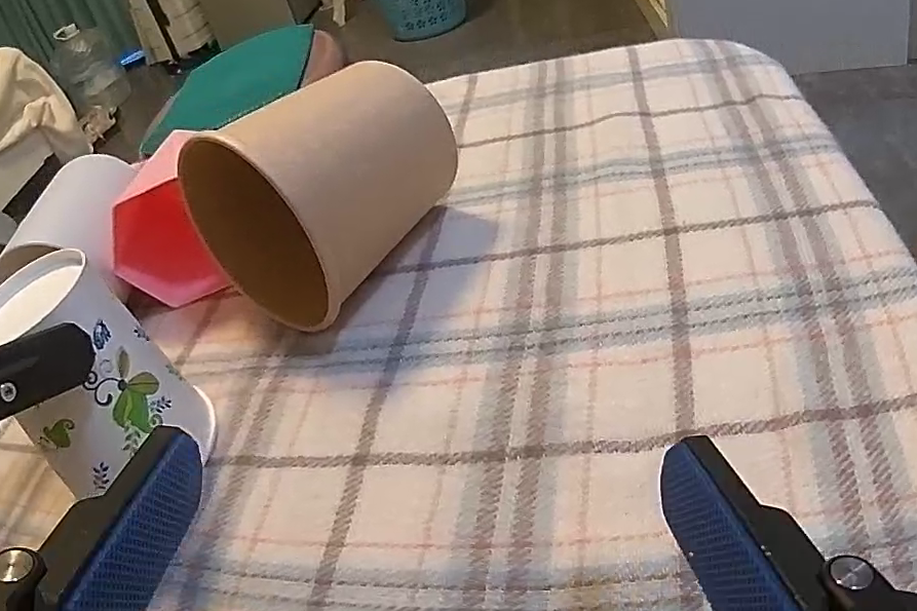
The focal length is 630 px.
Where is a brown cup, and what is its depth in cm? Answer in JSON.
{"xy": [300, 195], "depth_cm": 20.0}
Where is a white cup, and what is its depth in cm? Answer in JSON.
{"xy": [88, 426], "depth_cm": 17.6}
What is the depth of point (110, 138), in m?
2.29
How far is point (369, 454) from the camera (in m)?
0.19
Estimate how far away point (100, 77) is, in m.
2.54
